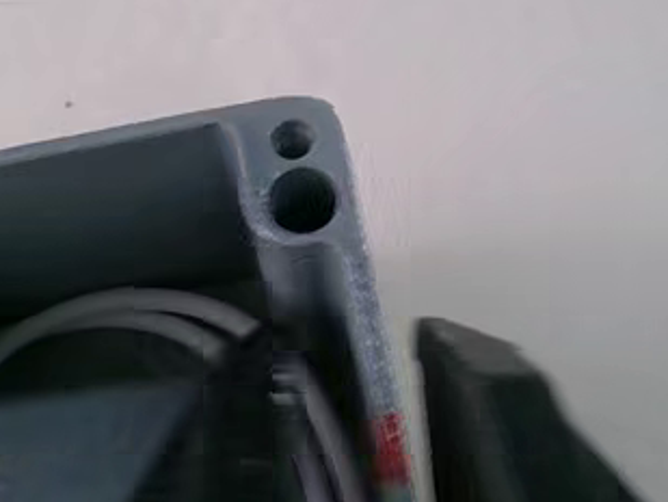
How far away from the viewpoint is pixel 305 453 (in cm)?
10.1

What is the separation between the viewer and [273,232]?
0.08 m

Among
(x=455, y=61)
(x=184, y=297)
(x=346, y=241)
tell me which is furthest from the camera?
(x=455, y=61)

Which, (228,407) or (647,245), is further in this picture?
(647,245)

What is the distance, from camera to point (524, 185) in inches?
5.28

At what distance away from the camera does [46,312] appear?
0.383 feet

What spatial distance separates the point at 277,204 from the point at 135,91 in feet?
0.23

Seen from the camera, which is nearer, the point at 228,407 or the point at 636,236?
the point at 228,407

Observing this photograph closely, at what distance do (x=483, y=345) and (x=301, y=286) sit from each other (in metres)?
0.02

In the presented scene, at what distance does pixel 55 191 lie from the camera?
0.09 m

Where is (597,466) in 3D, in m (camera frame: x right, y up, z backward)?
(0.021, -0.018, -0.070)

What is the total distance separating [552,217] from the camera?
0.13 metres

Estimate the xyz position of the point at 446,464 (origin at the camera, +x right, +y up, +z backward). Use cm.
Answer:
(1.1, -2.0, -8.1)

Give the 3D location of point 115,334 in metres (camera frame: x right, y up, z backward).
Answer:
(-0.031, -0.012, -0.118)

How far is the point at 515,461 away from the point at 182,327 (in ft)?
0.19

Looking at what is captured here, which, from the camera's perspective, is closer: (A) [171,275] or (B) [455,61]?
(A) [171,275]

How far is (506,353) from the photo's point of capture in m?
0.09

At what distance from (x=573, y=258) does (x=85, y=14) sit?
9.6 centimetres

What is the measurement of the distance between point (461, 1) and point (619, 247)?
5.1cm

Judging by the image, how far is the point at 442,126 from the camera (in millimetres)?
140

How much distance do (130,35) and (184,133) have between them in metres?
0.07

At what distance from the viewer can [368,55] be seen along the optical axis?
14.7 centimetres

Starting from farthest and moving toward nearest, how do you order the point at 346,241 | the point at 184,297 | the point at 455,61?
1. the point at 455,61
2. the point at 184,297
3. the point at 346,241
